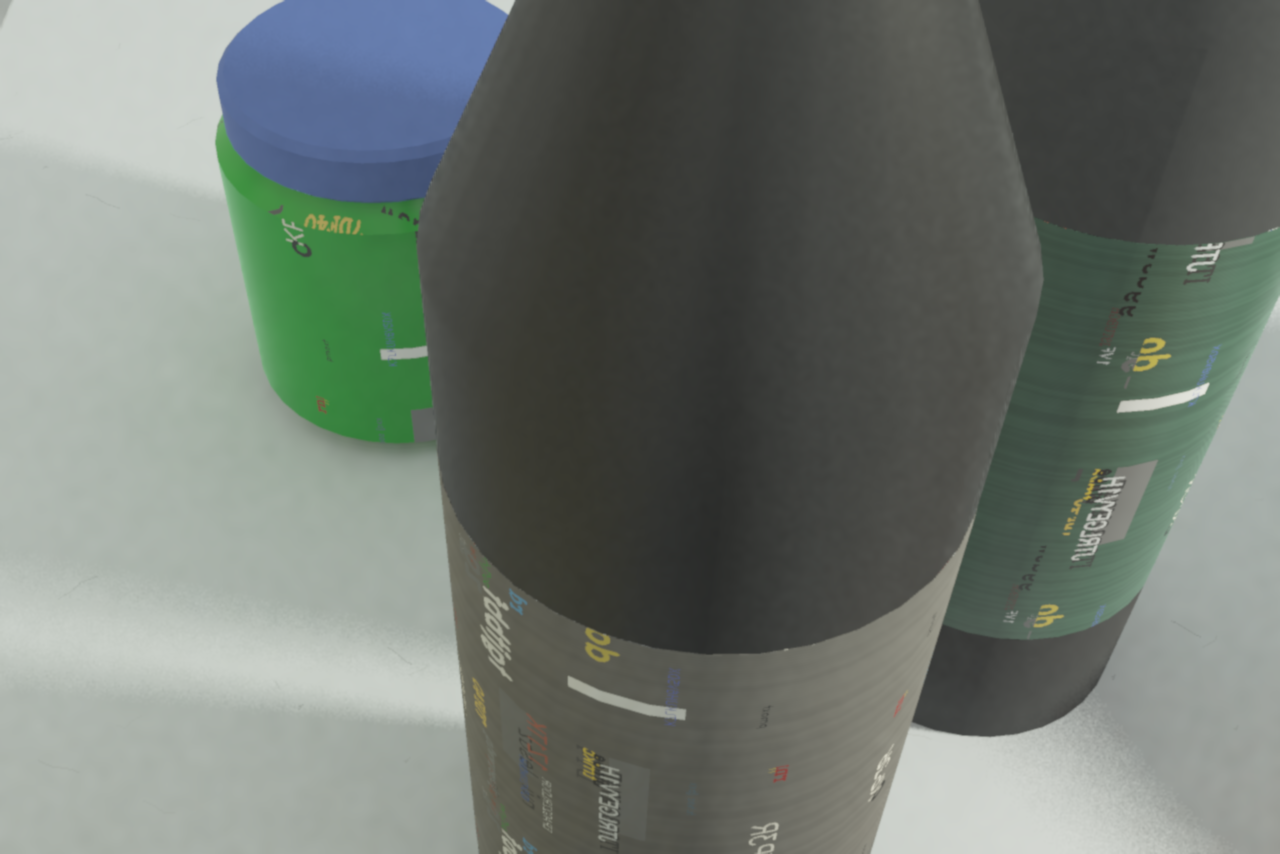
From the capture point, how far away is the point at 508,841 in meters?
0.245

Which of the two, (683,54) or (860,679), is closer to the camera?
(683,54)

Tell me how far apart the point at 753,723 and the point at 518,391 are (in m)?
0.061

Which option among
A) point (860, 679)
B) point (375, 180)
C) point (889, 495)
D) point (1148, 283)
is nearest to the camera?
point (889, 495)

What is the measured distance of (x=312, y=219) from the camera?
0.345 meters

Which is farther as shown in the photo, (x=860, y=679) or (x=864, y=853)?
(x=864, y=853)

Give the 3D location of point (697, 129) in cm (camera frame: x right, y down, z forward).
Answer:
(0.6, -2.9, 14.2)

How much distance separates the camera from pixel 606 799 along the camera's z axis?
21.2 centimetres

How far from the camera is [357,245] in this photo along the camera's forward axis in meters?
0.347

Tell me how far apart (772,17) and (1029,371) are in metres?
0.141

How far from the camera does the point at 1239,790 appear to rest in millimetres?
340

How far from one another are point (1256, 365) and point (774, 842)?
0.282 m

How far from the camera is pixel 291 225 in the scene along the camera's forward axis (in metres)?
0.347

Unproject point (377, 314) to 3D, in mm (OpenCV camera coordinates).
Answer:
(-64, -28, 362)

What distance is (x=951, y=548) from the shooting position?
7.48 inches

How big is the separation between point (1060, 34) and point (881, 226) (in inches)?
3.53

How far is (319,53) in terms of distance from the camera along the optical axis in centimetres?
35.9

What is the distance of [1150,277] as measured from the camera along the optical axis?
0.796 feet

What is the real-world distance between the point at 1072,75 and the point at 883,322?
0.299 feet

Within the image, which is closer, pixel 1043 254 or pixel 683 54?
pixel 683 54

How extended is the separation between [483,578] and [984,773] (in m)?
0.187

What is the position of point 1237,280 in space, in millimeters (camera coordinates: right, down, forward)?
(100, -24, 247)

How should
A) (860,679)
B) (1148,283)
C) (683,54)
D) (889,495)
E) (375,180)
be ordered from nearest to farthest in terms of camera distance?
(683,54)
(889,495)
(860,679)
(1148,283)
(375,180)
